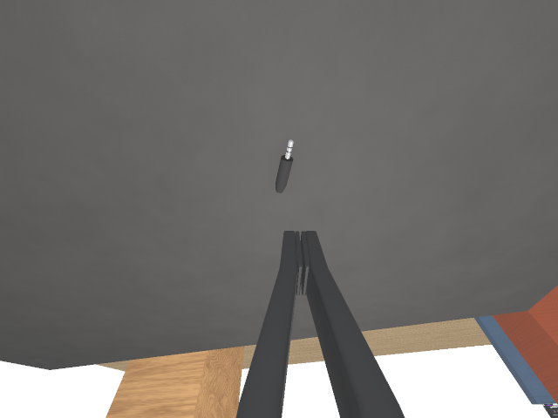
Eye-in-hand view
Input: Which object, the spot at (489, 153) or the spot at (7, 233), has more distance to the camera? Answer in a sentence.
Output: The spot at (7, 233) is the farther one.
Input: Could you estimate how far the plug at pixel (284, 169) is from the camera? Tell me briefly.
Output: About 15.7 centimetres from the camera.
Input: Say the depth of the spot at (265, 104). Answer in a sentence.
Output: It's 13.5 centimetres away.
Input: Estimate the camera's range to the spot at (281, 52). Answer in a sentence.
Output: I'd estimate 11.7 centimetres.
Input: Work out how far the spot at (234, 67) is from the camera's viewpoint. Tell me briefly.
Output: Around 12.1 centimetres.
